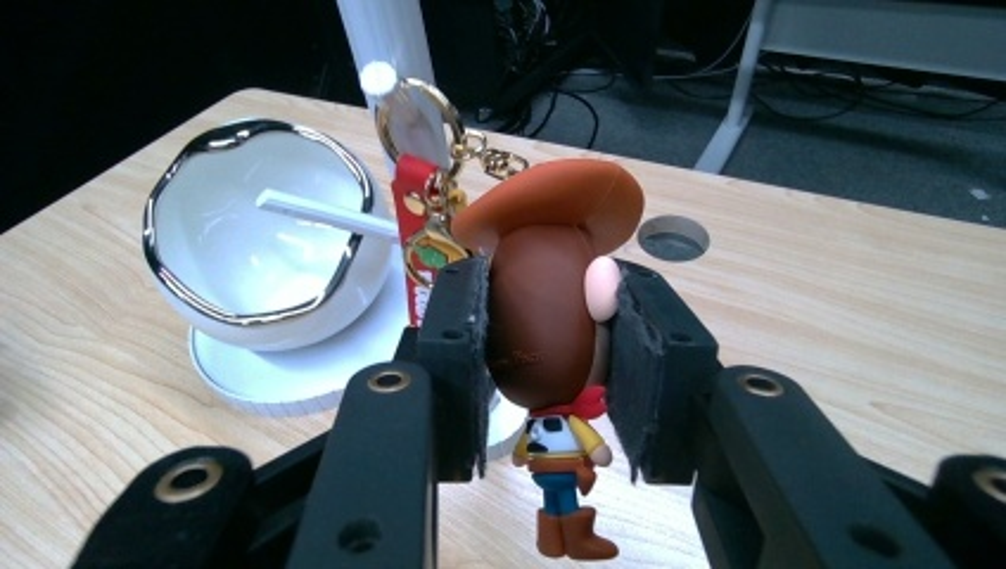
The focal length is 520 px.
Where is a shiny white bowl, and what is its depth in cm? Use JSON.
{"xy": [271, 278], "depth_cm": 33.9}
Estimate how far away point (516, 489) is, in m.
0.258
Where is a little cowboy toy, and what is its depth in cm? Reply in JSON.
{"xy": [556, 216], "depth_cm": 10.4}
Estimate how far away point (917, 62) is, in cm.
124.9
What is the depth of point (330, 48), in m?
1.410
